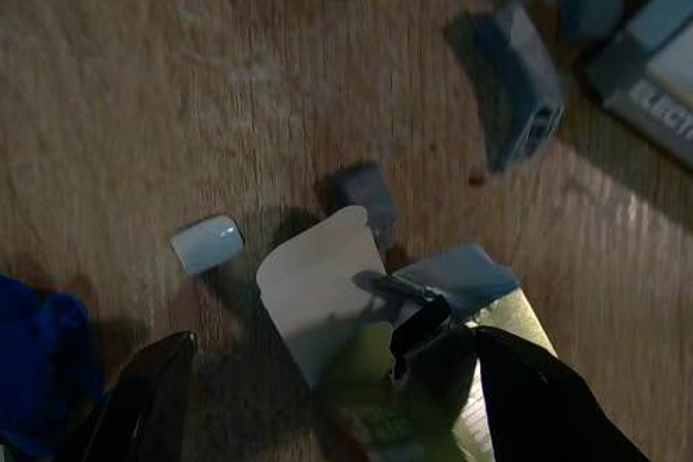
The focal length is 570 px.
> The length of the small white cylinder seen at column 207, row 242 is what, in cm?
~1.6cm
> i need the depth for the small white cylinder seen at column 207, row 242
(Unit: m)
~0.130m
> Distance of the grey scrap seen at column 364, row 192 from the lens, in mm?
~126mm
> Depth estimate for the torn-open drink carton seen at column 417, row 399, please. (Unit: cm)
~11.1cm
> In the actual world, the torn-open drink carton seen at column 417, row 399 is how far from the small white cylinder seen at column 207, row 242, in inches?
~2.3in
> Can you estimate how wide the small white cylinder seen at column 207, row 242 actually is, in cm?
~1.1cm
